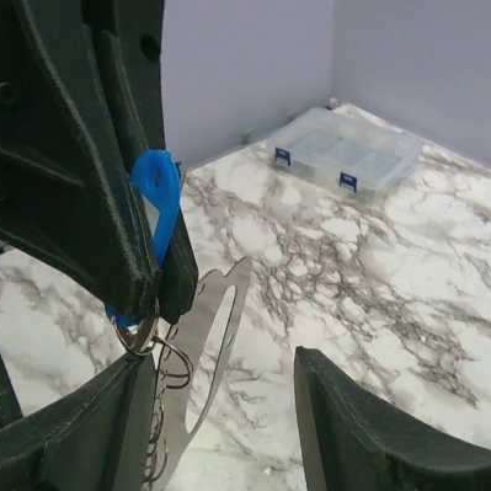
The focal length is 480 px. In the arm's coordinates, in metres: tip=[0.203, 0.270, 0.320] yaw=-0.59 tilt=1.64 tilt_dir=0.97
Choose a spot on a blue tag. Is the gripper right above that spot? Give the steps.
Blue tag: pixel (154, 172)
Going straight down, the gripper lands at: (222, 362)
Offset right in the picture: about -0.009 m
Offset up in the picture: about 0.014 m
Picture right, in the arm's axes = (cos(yaw), sin(yaw)) = (cos(-0.59), sin(-0.59)) = (0.831, -0.556)
Picture up, in the arm's axes = (-sin(yaw), cos(yaw)) = (0.556, 0.831)
Move = offset right * picture right + offset up * picture up = -0.009 * (0.831, -0.556) + 0.014 * (0.556, 0.831) = (0.000, 0.017) m
Goal = tip + move = (0.203, 0.270) + (0.000, 0.017) = (0.203, 0.287) m
Distance to move = sqrt(0.000^2 + 0.017^2) = 0.017 m
Lined up (within 0.02 m)? 0.017 < 0.02, so yes
